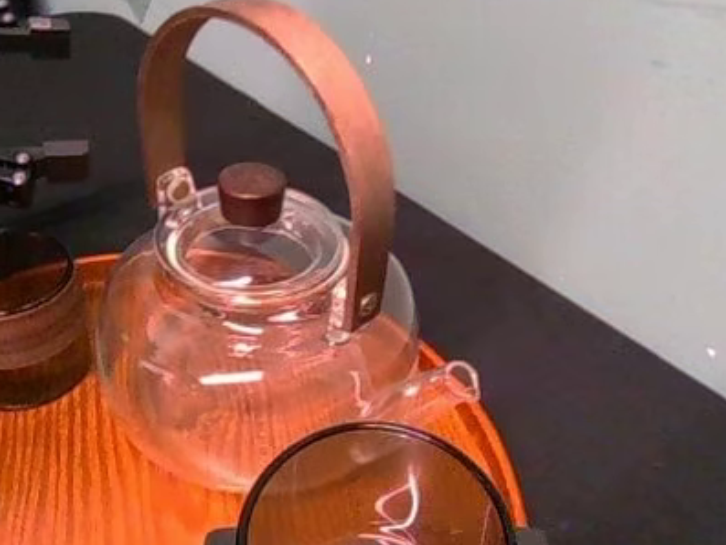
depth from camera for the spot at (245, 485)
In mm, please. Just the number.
292
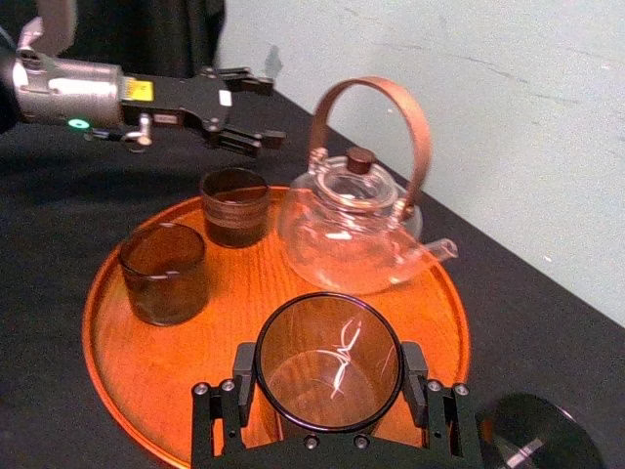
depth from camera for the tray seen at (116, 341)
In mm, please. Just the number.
303
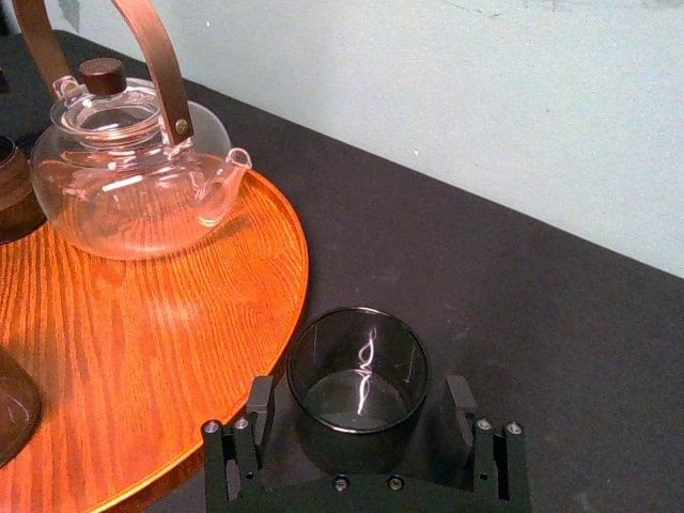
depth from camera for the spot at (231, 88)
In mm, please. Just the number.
532
